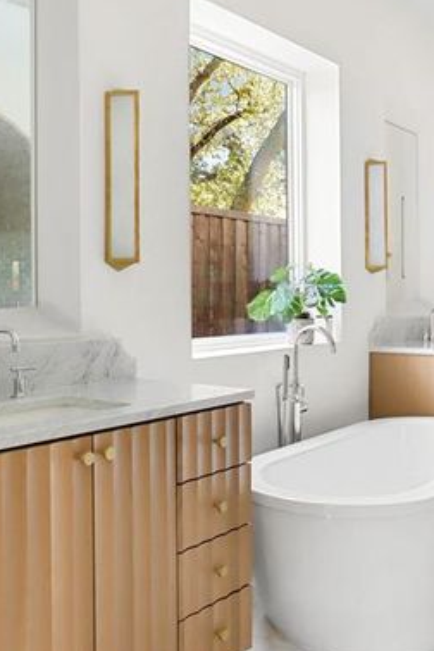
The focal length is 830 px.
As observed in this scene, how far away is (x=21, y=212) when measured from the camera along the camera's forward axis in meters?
2.71

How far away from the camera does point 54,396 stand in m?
2.39

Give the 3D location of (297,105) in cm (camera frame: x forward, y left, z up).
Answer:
(415, -41, 111)

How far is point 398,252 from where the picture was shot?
4981 millimetres

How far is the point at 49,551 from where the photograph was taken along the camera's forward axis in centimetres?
186

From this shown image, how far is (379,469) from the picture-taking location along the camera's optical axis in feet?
12.4

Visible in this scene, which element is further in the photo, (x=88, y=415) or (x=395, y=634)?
(x=395, y=634)

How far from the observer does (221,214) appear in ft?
12.1

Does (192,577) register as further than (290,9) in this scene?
No

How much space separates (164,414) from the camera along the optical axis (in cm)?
216

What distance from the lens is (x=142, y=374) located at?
2.88 m

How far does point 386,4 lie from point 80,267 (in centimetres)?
279

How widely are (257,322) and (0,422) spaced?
194 cm

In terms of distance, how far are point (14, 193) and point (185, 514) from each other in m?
1.18

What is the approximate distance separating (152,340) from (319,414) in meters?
1.33

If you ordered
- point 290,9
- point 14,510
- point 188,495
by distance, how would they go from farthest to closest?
1. point 290,9
2. point 188,495
3. point 14,510

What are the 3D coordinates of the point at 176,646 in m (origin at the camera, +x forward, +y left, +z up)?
(2.24, 0.10, -0.83)

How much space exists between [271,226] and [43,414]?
2.04 metres

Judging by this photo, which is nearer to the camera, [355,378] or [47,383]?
[47,383]

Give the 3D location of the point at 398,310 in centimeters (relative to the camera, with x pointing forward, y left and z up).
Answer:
(488, -106, 9)

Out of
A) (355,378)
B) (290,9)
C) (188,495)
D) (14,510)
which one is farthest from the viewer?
(355,378)

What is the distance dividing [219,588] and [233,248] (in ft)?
5.72

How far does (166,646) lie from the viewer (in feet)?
7.22
